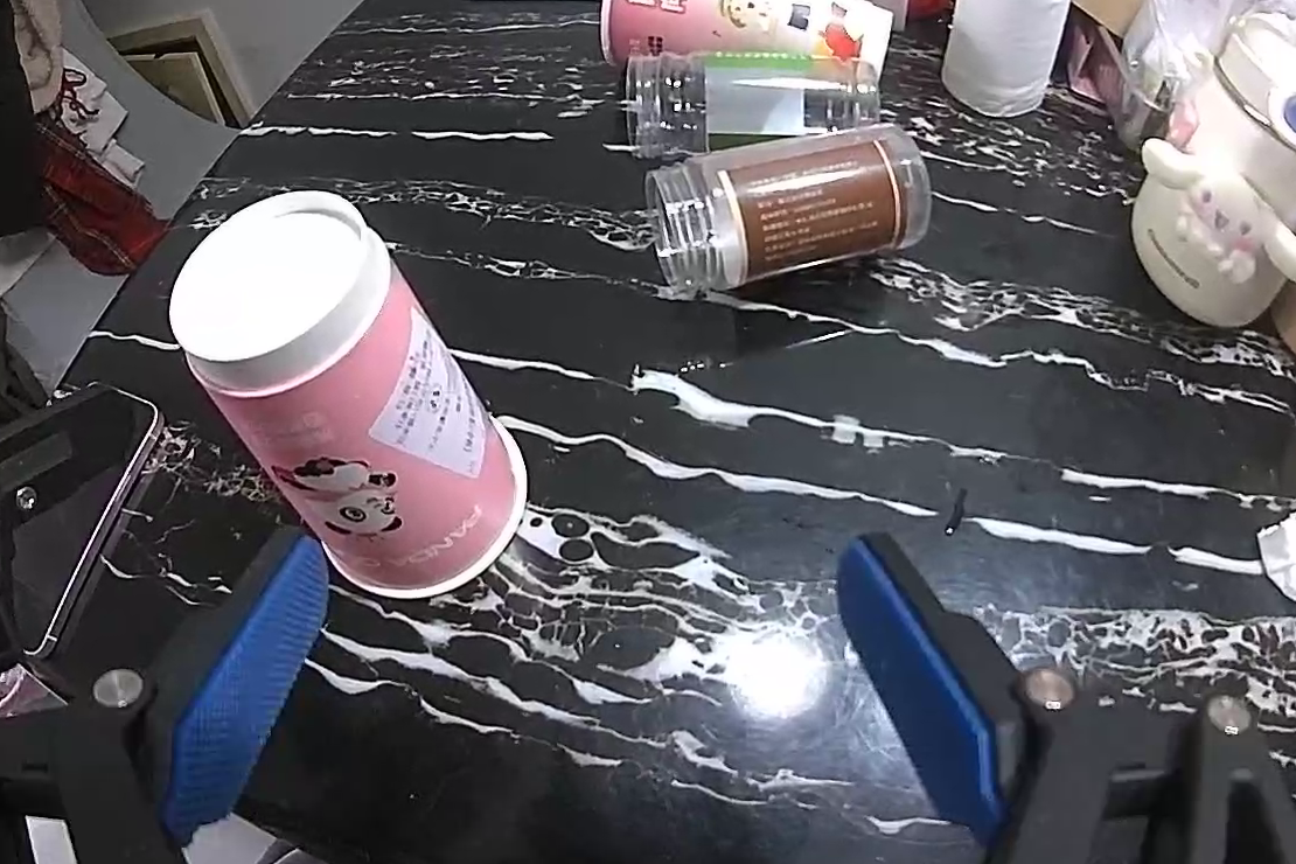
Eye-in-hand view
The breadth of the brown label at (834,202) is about 4.5 cm.
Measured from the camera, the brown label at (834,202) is 28.0 cm away.
